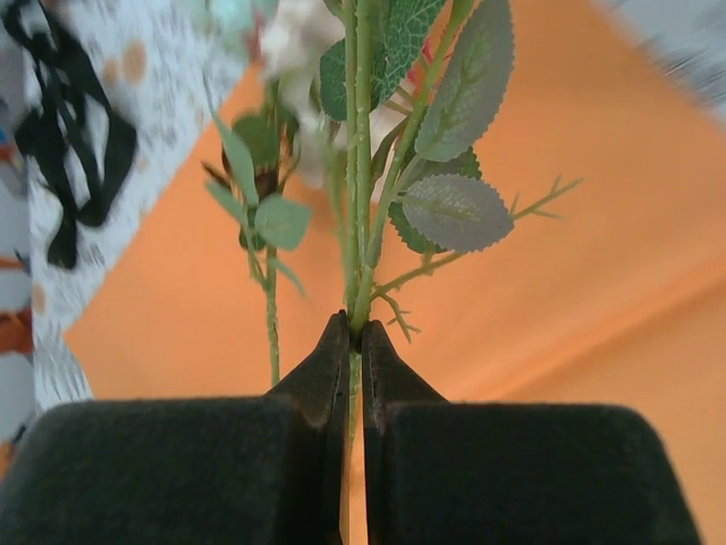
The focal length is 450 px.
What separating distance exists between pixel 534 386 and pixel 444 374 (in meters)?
0.050

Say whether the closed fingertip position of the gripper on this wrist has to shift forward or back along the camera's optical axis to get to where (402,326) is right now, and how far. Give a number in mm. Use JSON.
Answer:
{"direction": "forward", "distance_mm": 117}

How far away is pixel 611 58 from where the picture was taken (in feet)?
0.652

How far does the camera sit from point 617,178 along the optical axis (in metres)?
0.201

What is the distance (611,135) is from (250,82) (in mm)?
239

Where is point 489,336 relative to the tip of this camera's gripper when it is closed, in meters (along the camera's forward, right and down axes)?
(0.091, 0.069, 0.016)

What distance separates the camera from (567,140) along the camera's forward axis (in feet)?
0.693

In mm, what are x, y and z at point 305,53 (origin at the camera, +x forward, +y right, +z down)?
(208, -28, -101)

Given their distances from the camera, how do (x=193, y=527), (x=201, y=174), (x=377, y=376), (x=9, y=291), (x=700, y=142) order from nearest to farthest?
(x=193, y=527), (x=377, y=376), (x=700, y=142), (x=201, y=174), (x=9, y=291)

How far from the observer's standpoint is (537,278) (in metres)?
0.224

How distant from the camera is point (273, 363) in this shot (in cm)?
32.0

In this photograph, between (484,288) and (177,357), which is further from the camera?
(177,357)

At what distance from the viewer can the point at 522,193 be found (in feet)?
0.737

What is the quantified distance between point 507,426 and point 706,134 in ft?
0.689

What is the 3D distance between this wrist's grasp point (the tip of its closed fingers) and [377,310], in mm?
127

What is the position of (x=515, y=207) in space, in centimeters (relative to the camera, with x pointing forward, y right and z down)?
(22.7, 7.7, -3.2)

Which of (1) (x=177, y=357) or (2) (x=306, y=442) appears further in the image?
(1) (x=177, y=357)

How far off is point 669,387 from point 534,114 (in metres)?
0.141

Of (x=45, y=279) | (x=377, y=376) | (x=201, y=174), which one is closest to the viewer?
(x=377, y=376)

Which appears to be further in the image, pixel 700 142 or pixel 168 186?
pixel 168 186

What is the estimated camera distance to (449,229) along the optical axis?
12.5cm

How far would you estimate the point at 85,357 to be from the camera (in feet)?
1.617

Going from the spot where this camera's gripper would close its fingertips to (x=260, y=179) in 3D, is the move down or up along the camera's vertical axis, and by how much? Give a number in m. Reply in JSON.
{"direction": "up", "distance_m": 0.067}

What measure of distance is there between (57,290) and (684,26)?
1.997 feet

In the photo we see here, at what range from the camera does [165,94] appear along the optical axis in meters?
0.376

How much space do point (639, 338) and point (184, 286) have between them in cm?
33.4

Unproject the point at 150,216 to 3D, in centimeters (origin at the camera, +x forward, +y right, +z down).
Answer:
(40.2, -19.5, -4.9)
